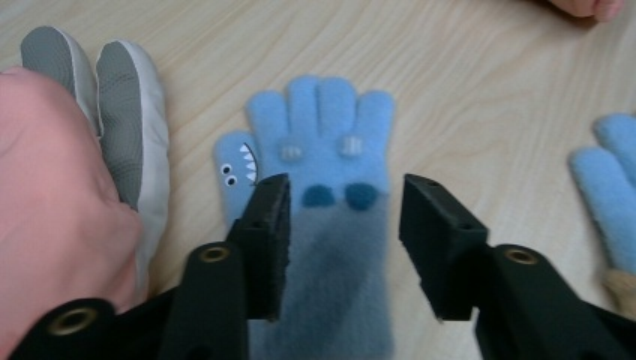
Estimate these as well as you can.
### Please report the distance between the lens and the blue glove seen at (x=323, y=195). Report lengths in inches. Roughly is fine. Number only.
5

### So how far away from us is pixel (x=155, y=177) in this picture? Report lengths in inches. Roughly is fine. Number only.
5

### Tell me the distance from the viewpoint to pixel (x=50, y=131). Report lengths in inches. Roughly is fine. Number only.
4

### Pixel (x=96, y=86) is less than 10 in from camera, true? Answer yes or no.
yes

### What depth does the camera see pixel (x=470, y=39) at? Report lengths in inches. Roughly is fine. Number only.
8

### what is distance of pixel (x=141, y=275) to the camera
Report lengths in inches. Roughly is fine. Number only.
5

